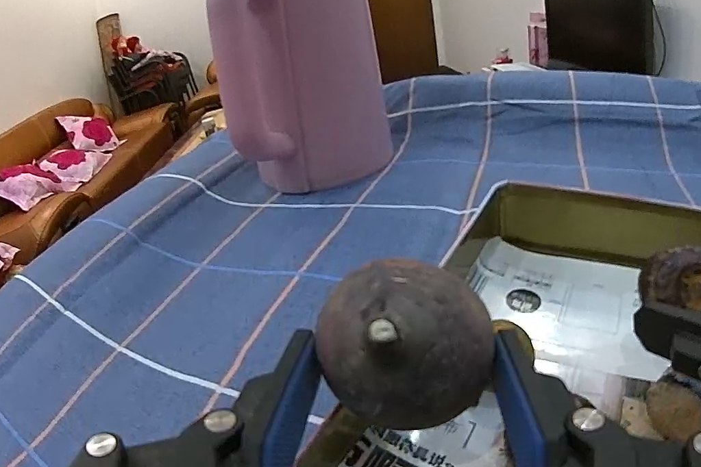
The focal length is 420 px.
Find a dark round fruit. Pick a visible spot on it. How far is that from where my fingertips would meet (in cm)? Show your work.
Where the fingertips would meet: at (403, 343), depth ~ 13.1 cm
Dark round fruit: at (403, 348), depth ~ 9.3 cm
Ahead = object depth - fingertip depth = 9.3 - 13.1 = -3.8 cm
Right of the fingertips ~ 0.0 cm
Down from the fingertips ~ -0.9 cm
Distance = sqrt(ahead**2 + right**2 + down**2) = sqrt((-3.8)**2 + 0.0**2 + (-0.9)**2) = 3.9 cm
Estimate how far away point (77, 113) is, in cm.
239.1
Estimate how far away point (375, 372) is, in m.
0.09
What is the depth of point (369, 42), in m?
0.35
